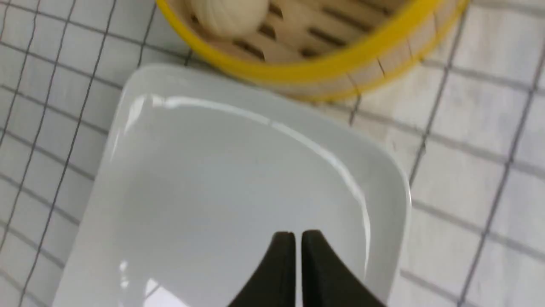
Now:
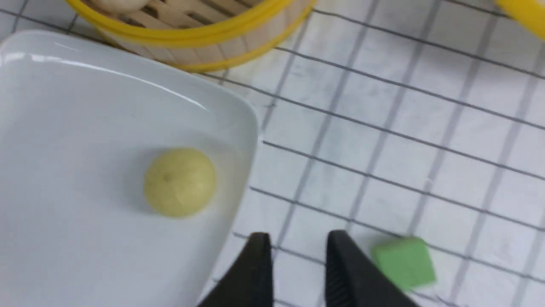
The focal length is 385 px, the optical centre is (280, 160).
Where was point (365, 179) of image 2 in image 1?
out of view
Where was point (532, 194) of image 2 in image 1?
out of view
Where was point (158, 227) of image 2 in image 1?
hidden
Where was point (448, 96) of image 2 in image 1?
out of view
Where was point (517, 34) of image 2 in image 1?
out of view
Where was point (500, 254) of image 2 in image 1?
out of view
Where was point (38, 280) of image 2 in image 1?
out of view
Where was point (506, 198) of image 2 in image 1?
out of view
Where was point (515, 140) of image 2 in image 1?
out of view
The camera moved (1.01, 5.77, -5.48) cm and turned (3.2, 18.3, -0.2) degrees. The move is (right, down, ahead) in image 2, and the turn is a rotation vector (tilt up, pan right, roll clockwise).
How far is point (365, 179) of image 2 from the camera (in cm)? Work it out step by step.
Same point in image 1: out of view, so can't triangulate
Depth by eye: about 31.9 cm
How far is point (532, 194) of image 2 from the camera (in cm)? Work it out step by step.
Same point in image 1: out of view, so can't triangulate
Depth by eye: about 30.9 cm
